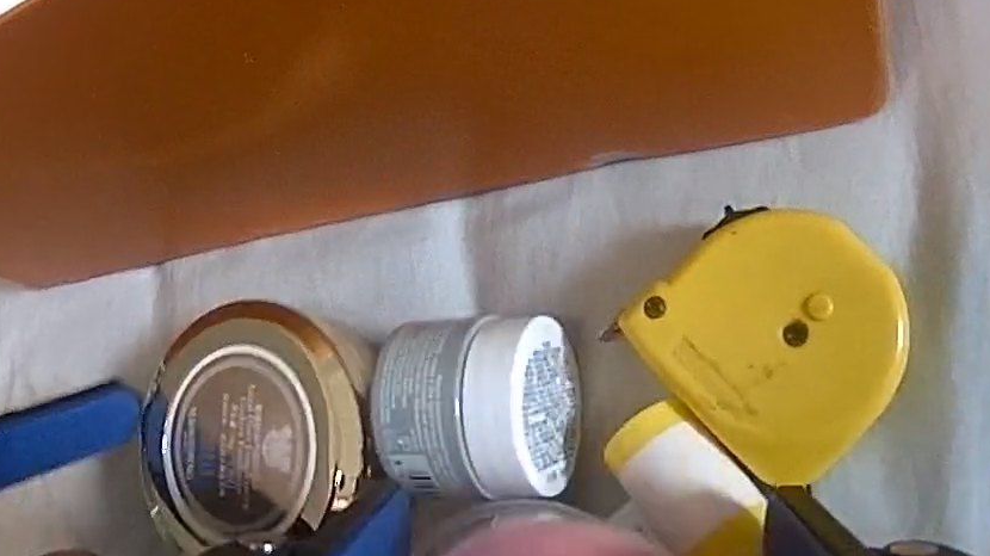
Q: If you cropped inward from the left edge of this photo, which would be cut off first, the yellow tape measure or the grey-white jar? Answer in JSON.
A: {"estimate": "the grey-white jar"}
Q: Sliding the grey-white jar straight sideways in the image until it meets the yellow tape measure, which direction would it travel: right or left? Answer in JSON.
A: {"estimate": "right"}
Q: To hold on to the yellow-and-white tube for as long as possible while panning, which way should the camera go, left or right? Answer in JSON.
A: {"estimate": "right"}
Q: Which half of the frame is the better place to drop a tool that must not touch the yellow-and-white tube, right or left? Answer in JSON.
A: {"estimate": "left"}
